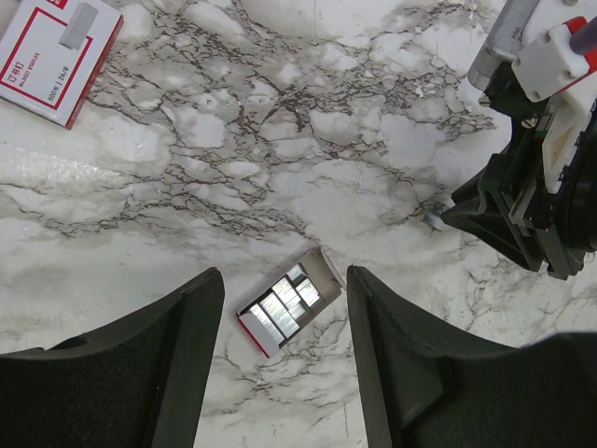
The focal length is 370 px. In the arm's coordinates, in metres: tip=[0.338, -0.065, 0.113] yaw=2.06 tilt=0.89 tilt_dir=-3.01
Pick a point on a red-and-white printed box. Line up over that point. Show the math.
Red-and-white printed box: pixel (57, 42)
Where the gripper would land: (228, 249)
Error right in the picture: about -0.089 m
Error up in the picture: about 0.111 m
Picture right, in the arm's axes = (cos(yaw), sin(yaw)) = (cos(2.06), sin(2.06)) = (-0.470, 0.883)
Picture up, in the arm's axes = (-sin(yaw), cos(yaw)) = (-0.883, -0.470)
Move = error right * picture right + error up * picture up = -0.089 * (-0.470, 0.883) + 0.111 * (-0.883, -0.470) = (-0.056, -0.131) m
New position = tip + move = (0.338, -0.065) + (-0.056, -0.131) = (0.282, -0.196) m
Distance to move = sqrt((-0.056)^2 + (-0.131)^2) = 0.142 m
Lined up before moving (within 0.02 m)? 0.142 >= 0.02, so no
